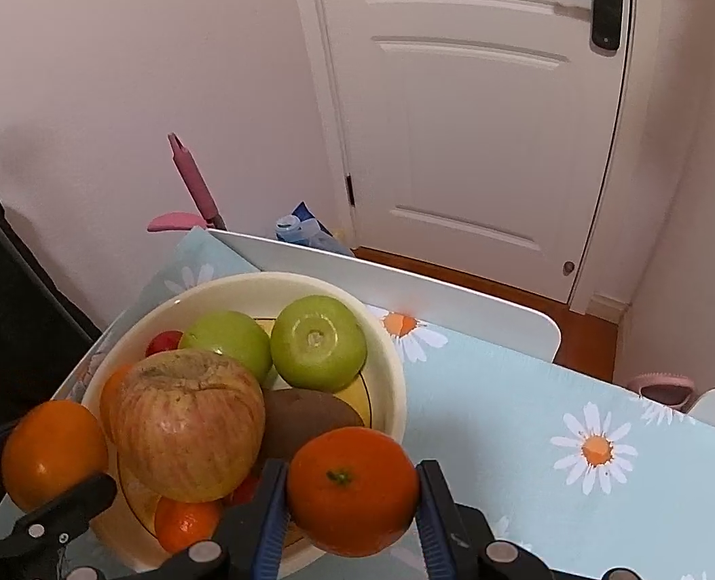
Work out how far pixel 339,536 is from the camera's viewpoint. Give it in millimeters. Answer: 89 mm
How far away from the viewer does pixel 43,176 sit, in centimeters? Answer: 52.8 cm
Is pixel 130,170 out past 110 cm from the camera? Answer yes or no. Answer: No
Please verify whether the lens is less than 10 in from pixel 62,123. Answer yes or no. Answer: No
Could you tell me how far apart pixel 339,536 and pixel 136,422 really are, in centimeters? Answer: 9.2 cm
